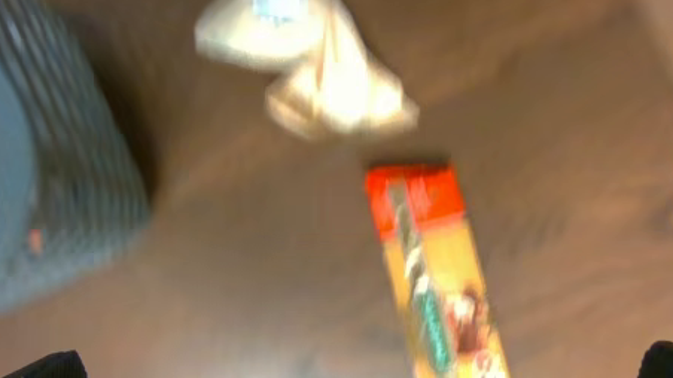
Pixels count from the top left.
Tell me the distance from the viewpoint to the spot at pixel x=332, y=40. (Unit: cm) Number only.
44.2
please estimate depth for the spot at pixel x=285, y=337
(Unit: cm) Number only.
45.8
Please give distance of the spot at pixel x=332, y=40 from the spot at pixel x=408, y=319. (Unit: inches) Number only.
10.3
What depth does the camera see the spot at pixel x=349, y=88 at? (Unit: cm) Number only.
43.9
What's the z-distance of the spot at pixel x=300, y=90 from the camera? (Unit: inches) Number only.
17.5
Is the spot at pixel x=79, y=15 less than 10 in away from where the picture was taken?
no
